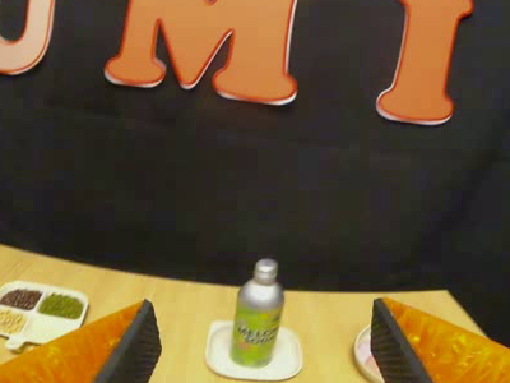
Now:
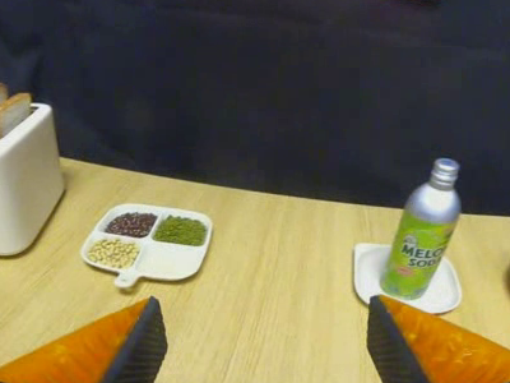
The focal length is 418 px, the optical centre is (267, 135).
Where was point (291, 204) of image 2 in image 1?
[160, 285]
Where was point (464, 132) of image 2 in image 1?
[321, 220]
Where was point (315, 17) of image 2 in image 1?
[181, 119]
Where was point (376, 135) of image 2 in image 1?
[238, 223]
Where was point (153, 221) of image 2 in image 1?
[39, 297]
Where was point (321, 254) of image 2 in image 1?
[181, 329]
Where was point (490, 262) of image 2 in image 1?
[339, 335]
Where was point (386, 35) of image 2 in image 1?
[243, 133]
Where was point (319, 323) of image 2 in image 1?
out of view
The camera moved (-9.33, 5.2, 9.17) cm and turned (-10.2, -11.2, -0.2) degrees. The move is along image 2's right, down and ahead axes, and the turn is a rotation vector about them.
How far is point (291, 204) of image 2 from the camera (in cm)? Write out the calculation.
Match in image 1: (160, 285)
Lens distortion: too large to triangulate
Depth by eye ≈ 69.5 cm
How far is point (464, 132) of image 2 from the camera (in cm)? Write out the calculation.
Match in image 1: (321, 220)
Lens distortion: too large to triangulate
Depth by eye ≈ 69.1 cm
